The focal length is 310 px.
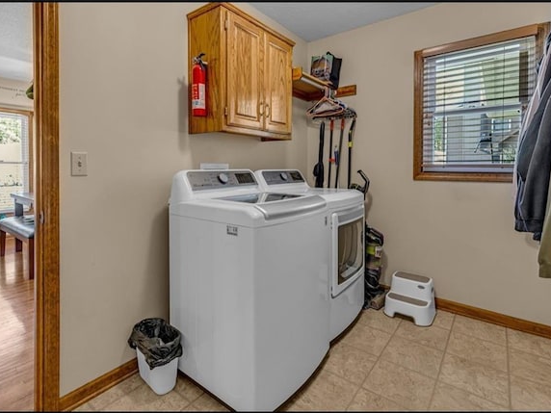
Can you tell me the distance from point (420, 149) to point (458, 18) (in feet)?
2.90

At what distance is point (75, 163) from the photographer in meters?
1.36

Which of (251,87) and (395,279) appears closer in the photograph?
(251,87)

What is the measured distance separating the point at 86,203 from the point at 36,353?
68 centimetres

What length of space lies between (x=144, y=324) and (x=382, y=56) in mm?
2622

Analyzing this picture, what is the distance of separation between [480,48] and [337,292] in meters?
1.96

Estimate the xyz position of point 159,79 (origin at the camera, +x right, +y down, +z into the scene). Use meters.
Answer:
(-0.64, -0.70, 1.69)

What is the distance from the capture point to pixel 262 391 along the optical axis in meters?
1.26

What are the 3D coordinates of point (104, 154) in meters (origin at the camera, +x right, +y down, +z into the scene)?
(-0.82, -0.25, 1.47)

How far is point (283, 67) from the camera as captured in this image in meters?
2.20

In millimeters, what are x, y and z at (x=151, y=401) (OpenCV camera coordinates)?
(-408, 644, 1011)

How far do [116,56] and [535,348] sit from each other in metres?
2.90

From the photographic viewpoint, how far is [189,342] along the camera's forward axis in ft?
5.08

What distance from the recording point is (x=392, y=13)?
230 cm

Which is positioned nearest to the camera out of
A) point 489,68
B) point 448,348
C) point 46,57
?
point 46,57

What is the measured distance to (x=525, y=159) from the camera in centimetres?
149

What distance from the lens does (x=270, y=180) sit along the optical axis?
228 cm

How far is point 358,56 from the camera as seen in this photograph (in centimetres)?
270

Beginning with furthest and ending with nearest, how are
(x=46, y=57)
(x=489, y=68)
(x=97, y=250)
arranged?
1. (x=489, y=68)
2. (x=97, y=250)
3. (x=46, y=57)

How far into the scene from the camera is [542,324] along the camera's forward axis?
2132mm

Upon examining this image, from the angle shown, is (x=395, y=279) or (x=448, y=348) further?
(x=395, y=279)

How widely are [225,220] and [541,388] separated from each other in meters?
1.57

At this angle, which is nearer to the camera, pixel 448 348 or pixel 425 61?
pixel 448 348
